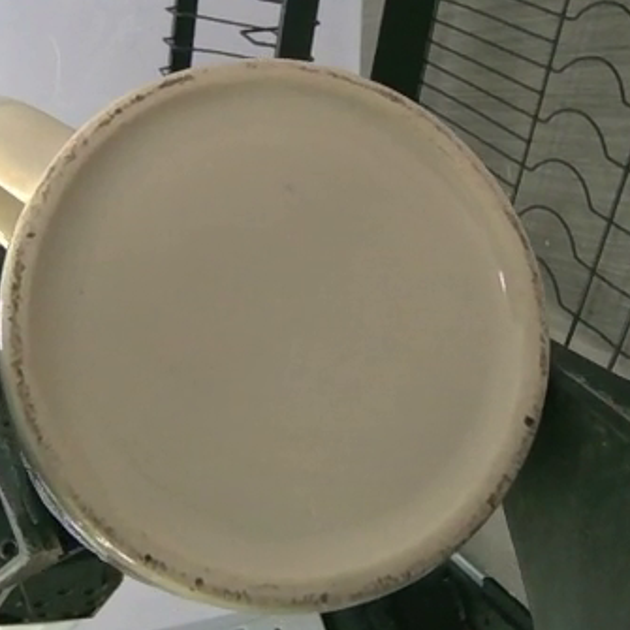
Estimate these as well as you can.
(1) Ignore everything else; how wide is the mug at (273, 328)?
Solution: 7.2cm
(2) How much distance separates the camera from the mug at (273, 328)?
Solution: 10.6cm
